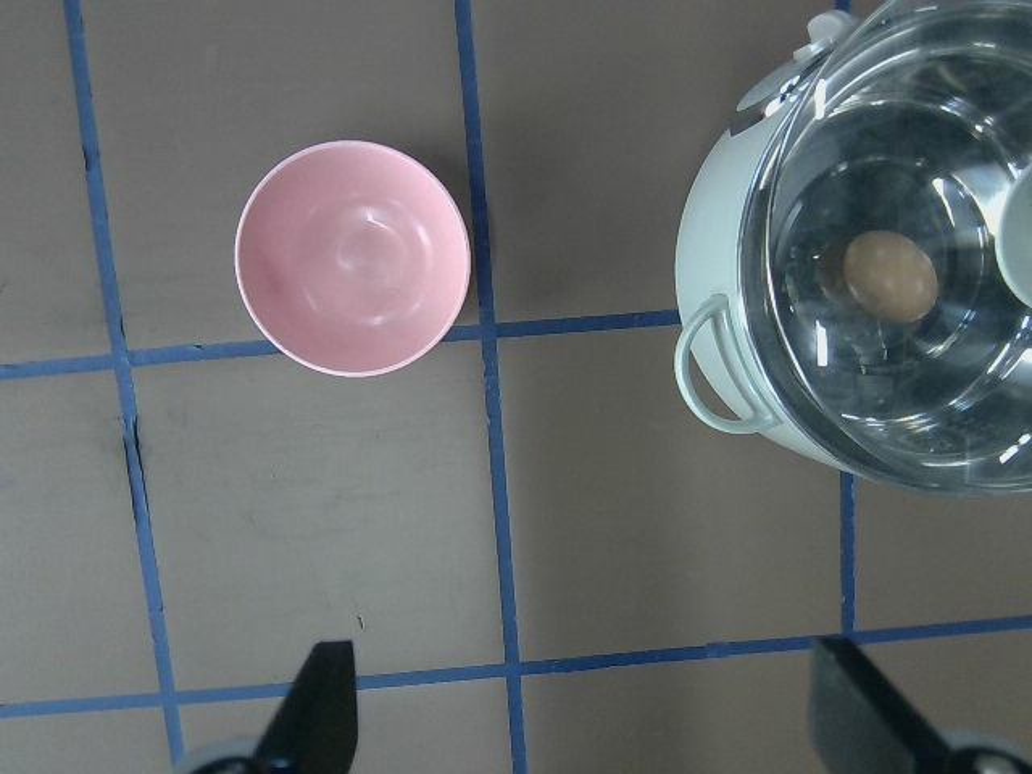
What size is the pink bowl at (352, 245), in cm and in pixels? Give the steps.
Physical size ≈ 13.3 cm
Edges: (352, 141), (352, 374)
Apparent size = 374 - 141 = 233 px
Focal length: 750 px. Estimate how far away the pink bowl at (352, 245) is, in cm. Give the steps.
Depth = focal length · physical size / apparent size = 750 · 13.3 / 233 = 42.8 cm
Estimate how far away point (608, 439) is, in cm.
50.4
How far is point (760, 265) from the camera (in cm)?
36.9
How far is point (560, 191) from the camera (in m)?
0.481
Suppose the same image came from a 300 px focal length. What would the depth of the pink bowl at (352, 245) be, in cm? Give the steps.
Depth = focal length · physical size / apparent size = 300 · 13.3 / 233 = 17.1 cm
